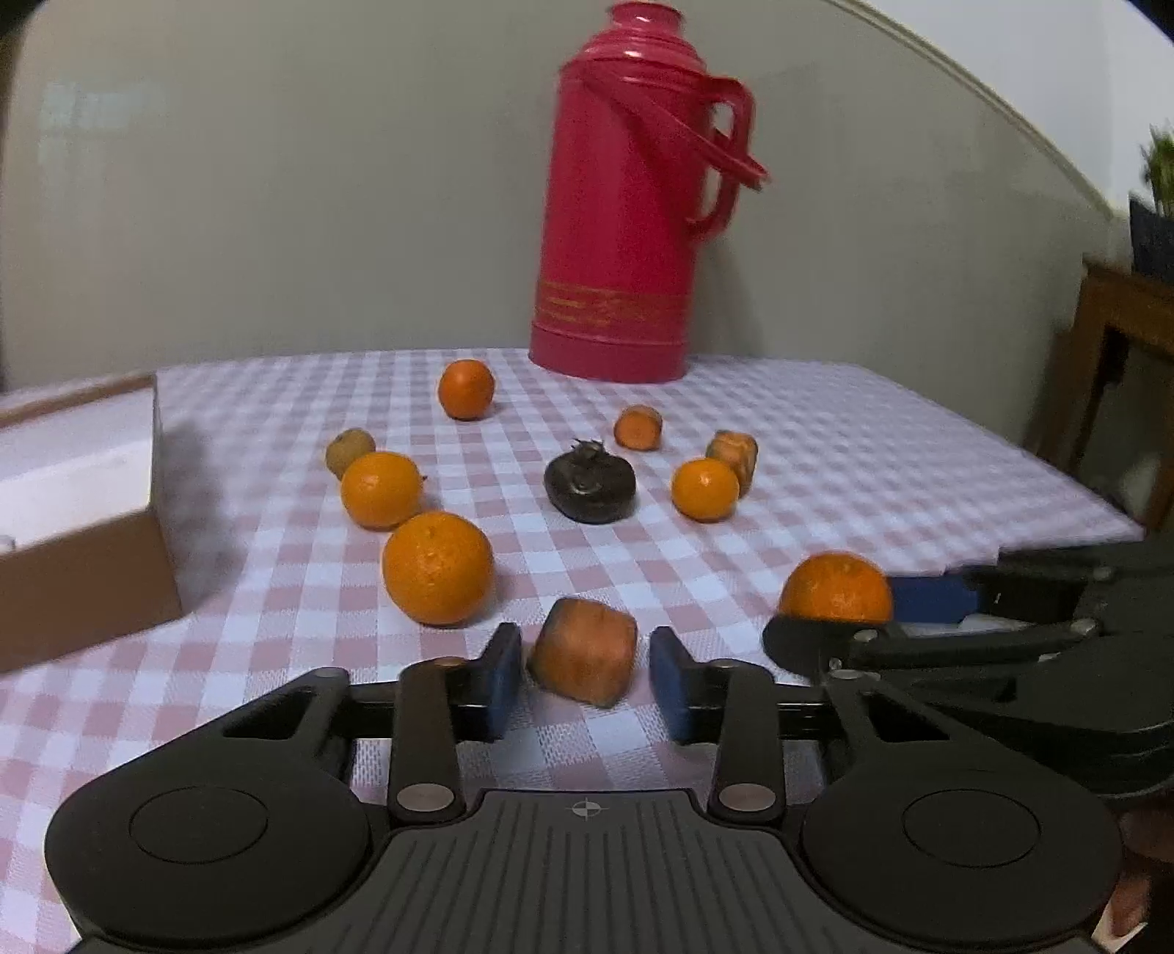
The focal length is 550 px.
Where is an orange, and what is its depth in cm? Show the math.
Location: (438, 561)
Edges: (433, 511), (442, 625)
Size in pixels = √((442 − 433)² + (625 − 511)²) = 114 px
Real size ≈ 3.7 cm
Distance = focal length × real size / size in pixels = 550 × 3.7 / 114 = 17.9 cm
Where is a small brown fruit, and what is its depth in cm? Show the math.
Location: (585, 650)
Edges: (538, 635), (632, 666)
Size in pixels = √((632 − 538)² + (666 − 635)²) = 99 px
Real size ≈ 2.6 cm
Distance = focal length × real size / size in pixels = 550 × 2.6 / 99 = 14.4 cm
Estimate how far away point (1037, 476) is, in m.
0.391
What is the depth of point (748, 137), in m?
0.361
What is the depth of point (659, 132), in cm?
35.2
